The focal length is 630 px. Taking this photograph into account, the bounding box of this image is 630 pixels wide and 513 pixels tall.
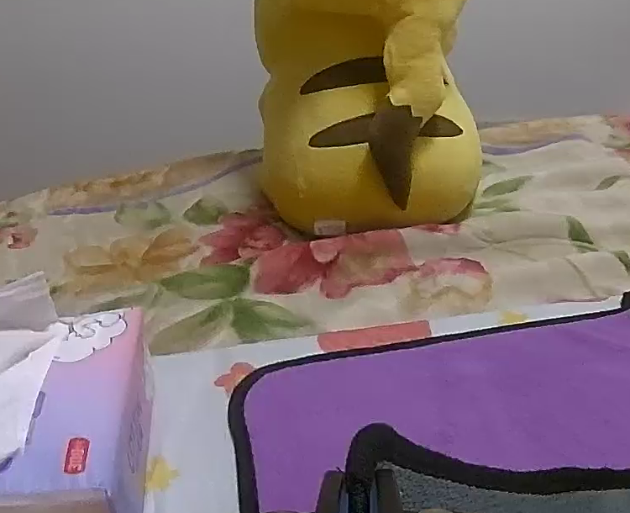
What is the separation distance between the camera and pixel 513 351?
379 millimetres

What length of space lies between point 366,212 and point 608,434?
0.353 m

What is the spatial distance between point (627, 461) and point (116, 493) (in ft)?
0.800

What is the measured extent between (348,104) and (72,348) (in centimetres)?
37.9

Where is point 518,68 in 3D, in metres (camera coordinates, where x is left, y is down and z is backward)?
(-0.565, -0.549, -1.665)

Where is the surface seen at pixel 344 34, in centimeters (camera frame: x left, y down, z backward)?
(-2.6, -21.8, -58.6)

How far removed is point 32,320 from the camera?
31.7 centimetres

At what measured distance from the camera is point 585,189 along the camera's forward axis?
0.720 meters

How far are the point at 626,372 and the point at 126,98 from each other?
4.692 ft

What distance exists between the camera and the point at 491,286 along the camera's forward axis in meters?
0.516

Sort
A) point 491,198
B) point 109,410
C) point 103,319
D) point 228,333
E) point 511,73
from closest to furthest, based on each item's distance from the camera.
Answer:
1. point 109,410
2. point 103,319
3. point 228,333
4. point 491,198
5. point 511,73

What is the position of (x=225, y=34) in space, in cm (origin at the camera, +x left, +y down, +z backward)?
(22.8, -56.1, -149.4)

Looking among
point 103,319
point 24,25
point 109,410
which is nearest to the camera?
point 109,410

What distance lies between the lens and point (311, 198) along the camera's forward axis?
61.3 cm

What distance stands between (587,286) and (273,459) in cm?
33.2

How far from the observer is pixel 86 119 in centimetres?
151.5

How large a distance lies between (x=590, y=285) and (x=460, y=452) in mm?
275

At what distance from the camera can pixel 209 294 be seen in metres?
0.528

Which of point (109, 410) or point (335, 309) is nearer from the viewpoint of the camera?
point (109, 410)

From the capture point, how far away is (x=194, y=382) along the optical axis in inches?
14.97

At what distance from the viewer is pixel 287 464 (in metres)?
0.300

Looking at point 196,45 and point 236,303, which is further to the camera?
point 196,45

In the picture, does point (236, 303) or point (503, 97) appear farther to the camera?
point (503, 97)
